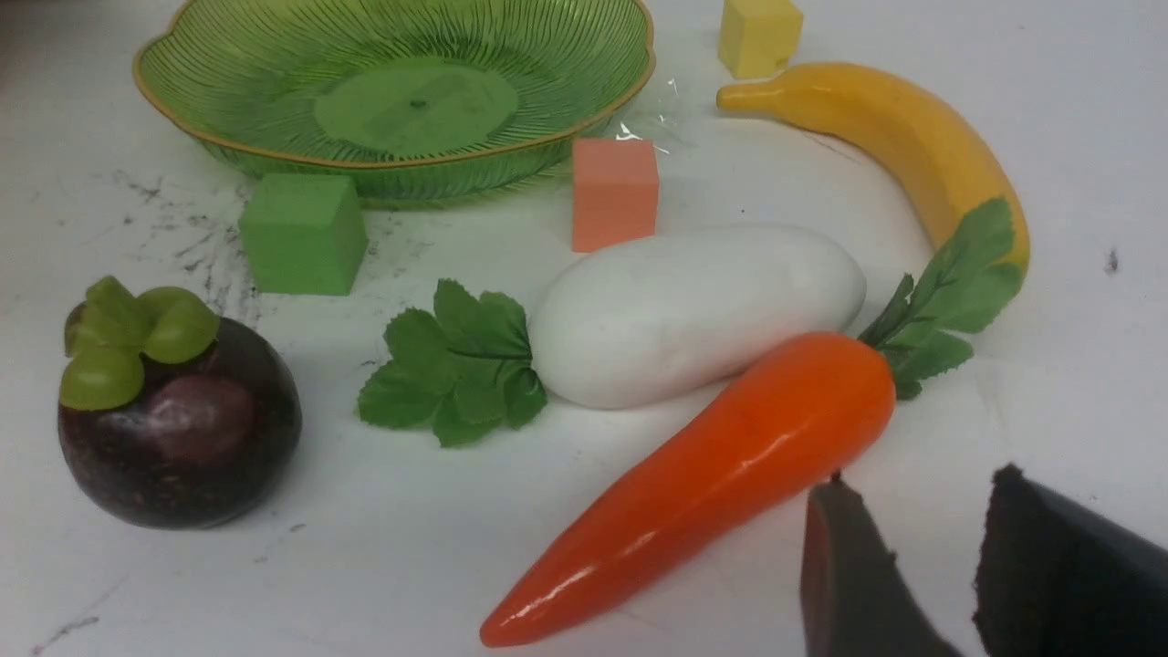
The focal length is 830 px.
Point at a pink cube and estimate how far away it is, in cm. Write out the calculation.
Pixel: (614, 165)
Opposite edges: (574, 195), (658, 196)
Size in the image = √((658 − 574)² + (196 − 195)²) = 84 px
Real size ≈ 3.4 cm
Depth = focal length × real size / size in the image = 830 × 3.4 / 84 = 33.6 cm
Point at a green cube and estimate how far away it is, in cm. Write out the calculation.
Pixel: (302, 224)
Opposite edges: (240, 232), (365, 236)
Size in the image = √((365 − 240)² + (236 − 232)²) = 125 px
Real size ≈ 4.9 cm
Depth = focal length × real size / size in the image = 830 × 4.9 / 125 = 32.5 cm
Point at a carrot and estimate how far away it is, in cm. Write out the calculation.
Pixel: (797, 418)
Opposite edges: (722, 392), (793, 495)
Size in the image = √((793 − 722)² + (495 − 392)²) = 125 px
Real size ≈ 3.7 cm
Depth = focal length × real size / size in the image = 830 × 3.7 / 125 = 24.6 cm
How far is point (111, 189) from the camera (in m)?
0.379
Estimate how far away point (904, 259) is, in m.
0.357
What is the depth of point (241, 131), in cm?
40.4
